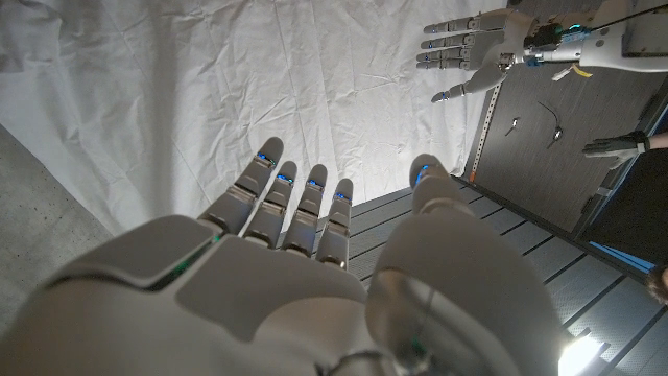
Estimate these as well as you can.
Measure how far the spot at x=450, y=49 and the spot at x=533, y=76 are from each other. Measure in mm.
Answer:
~1827 mm
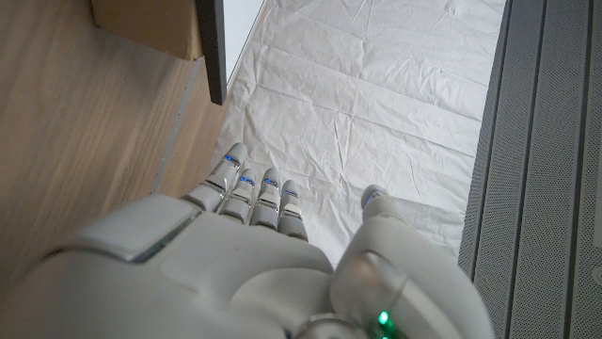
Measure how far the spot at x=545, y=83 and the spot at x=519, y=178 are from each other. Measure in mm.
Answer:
~540 mm
